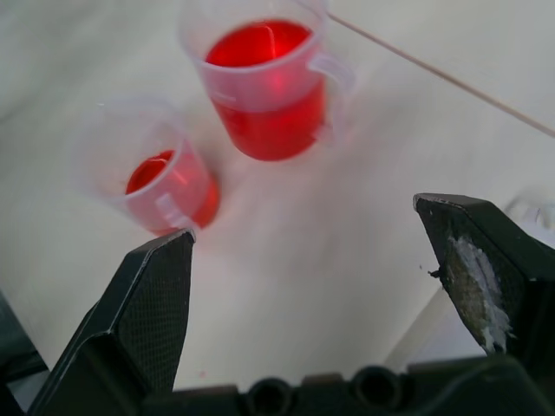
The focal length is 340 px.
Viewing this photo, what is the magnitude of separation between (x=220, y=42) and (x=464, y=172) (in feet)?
0.674

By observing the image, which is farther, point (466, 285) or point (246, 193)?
point (246, 193)

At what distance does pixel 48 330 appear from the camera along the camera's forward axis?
24.7 cm

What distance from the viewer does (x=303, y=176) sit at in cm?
27.4

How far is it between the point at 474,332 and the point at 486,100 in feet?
0.907

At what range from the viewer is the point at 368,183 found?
26.5 centimetres

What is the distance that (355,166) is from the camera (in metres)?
0.272

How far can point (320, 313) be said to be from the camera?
0.765 ft

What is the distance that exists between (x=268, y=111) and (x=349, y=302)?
0.140m

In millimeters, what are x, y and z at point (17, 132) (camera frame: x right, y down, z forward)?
(-244, -72, 322)

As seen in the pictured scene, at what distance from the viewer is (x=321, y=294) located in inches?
9.37

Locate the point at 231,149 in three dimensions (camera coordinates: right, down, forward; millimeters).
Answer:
(-35, -49, 288)

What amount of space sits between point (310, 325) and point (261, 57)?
0.193 metres

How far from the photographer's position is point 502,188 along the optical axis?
0.831 ft

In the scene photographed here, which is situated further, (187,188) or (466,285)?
(187,188)

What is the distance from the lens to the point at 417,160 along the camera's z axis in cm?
26.7

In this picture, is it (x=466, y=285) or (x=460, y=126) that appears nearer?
(x=466, y=285)

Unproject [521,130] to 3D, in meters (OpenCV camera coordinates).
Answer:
(0.200, -0.062, 0.272)

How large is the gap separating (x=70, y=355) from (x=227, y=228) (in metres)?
0.205

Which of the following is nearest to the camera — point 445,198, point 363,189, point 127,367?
point 127,367

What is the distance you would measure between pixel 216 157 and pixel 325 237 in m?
0.112

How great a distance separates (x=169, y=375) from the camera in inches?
2.90

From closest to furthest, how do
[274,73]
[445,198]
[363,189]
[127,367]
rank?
[127,367], [445,198], [274,73], [363,189]
